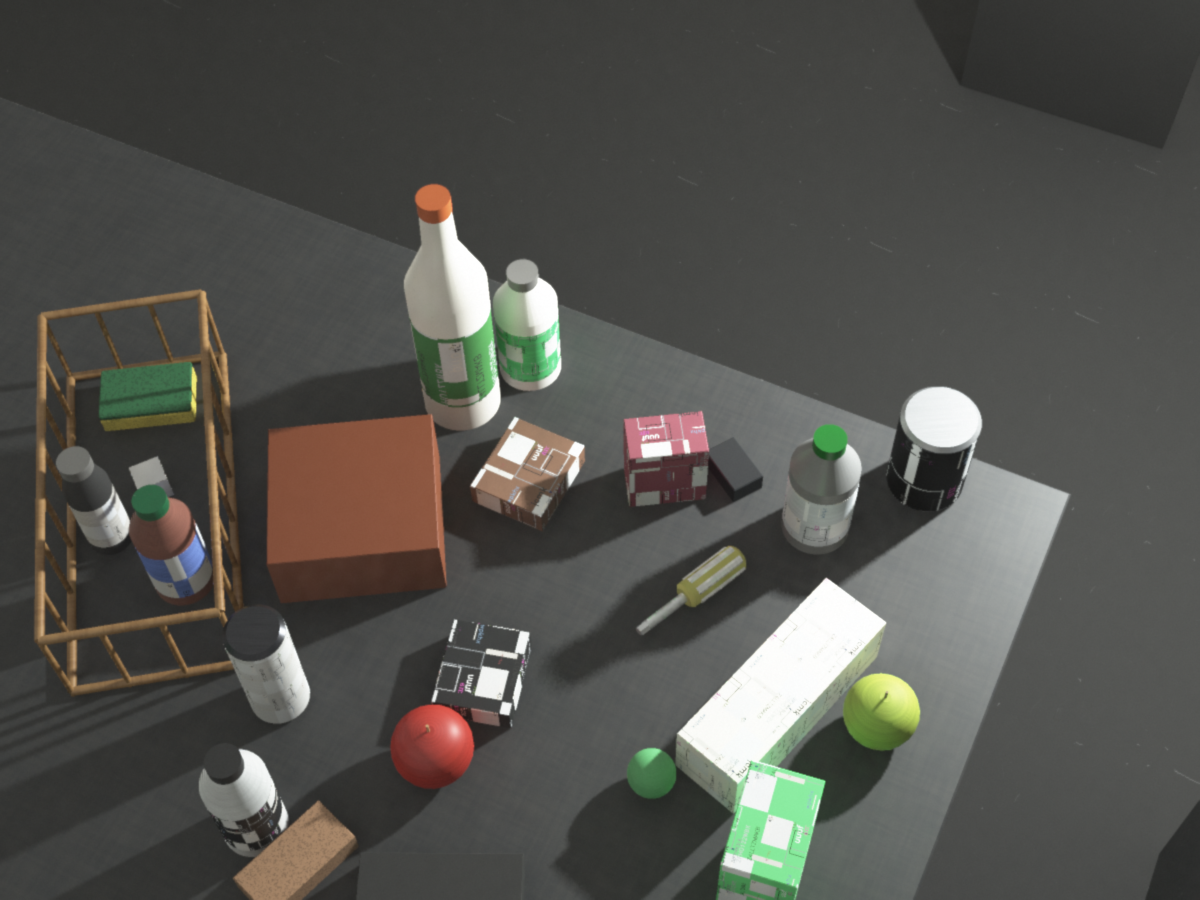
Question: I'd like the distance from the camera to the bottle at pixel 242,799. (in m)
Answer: It's about 1.35 meters away.

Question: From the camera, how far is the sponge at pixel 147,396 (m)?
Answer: The camera is 1.67 meters from the sponge at pixel 147,396.

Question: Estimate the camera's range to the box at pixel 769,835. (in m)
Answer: Roughly 1.28 meters.

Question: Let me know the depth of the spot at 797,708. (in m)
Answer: It's about 1.43 meters away.

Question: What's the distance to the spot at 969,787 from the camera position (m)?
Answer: It's about 2.20 meters away.

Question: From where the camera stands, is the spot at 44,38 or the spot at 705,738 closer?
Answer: The spot at 705,738 is closer.

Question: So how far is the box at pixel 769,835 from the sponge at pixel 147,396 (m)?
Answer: 0.78 meters or so.

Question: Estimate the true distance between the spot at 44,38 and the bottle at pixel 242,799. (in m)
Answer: 2.06 meters

